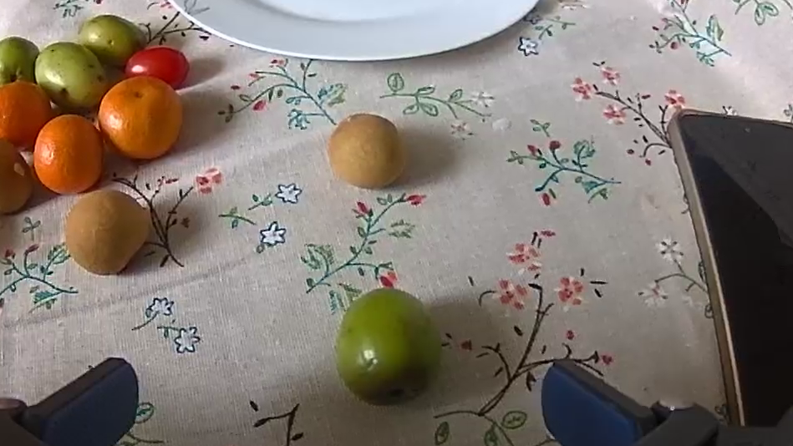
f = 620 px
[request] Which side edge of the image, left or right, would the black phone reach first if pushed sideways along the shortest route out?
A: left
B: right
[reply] B
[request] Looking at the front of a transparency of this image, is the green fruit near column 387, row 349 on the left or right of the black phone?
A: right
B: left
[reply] B
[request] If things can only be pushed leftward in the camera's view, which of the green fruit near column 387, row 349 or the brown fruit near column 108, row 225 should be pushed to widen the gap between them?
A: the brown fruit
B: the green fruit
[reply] A
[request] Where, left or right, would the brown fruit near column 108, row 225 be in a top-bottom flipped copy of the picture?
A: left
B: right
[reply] A
